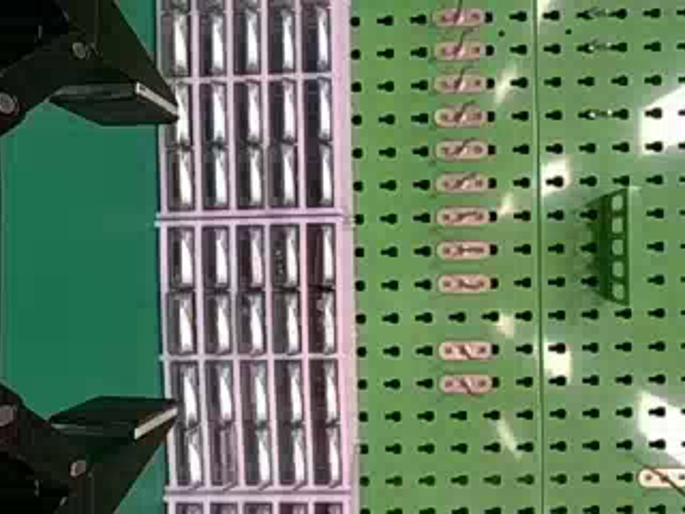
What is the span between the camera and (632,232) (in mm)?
588

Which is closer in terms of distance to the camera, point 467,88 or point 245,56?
point 245,56

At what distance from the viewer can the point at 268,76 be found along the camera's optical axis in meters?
0.558

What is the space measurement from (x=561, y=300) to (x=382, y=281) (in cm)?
27.0

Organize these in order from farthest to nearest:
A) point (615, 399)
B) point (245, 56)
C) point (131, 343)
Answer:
point (615, 399) → point (245, 56) → point (131, 343)

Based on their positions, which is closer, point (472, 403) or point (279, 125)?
point (279, 125)

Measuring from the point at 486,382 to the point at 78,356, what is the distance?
0.517m

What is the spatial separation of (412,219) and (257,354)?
29.5 cm

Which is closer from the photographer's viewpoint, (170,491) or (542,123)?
(170,491)

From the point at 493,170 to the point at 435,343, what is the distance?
0.273 metres

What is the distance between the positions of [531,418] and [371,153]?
0.465m

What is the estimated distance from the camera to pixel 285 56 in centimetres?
55.1

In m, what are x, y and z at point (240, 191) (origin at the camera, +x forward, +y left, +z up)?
(0.566, 0.119, 0.078)

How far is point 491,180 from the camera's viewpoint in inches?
26.84

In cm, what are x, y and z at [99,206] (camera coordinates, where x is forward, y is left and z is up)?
(47.9, 23.8, 5.0)

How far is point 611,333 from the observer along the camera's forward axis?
2.130 ft

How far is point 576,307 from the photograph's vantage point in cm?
65.6

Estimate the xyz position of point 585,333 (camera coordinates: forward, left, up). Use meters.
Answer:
(0.654, -0.362, -0.113)

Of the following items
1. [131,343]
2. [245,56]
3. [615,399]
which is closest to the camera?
[131,343]

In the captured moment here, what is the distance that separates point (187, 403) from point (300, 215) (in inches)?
10.36

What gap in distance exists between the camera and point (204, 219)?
1.860 feet

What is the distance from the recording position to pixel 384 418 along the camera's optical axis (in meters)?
0.692

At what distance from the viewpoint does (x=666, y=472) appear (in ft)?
2.095
